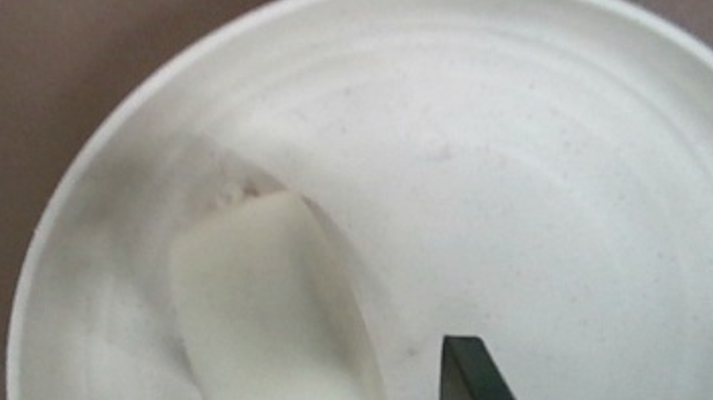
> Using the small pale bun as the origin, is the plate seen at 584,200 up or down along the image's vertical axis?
Up.
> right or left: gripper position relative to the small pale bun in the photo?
Left.
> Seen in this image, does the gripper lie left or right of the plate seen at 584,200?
Left.
